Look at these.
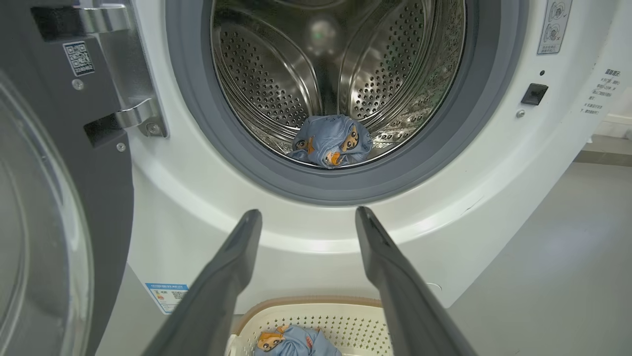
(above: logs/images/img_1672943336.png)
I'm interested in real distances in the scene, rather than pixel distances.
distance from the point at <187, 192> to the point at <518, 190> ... 39 cm.
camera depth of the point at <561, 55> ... 21 cm.
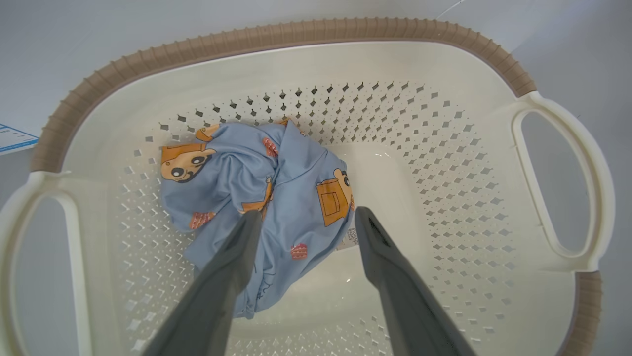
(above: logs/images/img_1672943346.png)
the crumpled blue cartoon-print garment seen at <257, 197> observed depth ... 19 cm.
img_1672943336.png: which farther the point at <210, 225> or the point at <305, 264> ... The point at <305, 264>.
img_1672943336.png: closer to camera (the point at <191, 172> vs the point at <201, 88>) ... The point at <201, 88>.
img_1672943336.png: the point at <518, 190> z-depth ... 29 cm.
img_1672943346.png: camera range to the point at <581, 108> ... 33 cm.
